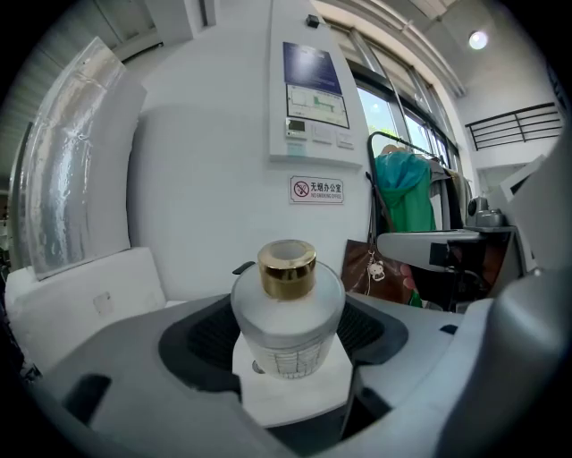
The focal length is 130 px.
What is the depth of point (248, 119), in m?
0.450
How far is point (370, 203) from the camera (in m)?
0.564
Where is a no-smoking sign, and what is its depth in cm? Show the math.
Location: (317, 190)
Opposite edges: (316, 177), (316, 204)
Size in pixels = 204 - 177 = 27 px
True size ≈ 11.4 cm
Depth = focal length * true size / size in pixels = 130 * 11.4 / 27 = 54.9 cm
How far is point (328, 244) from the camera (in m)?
0.563
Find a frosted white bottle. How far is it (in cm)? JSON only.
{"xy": [288, 318], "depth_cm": 7.1}
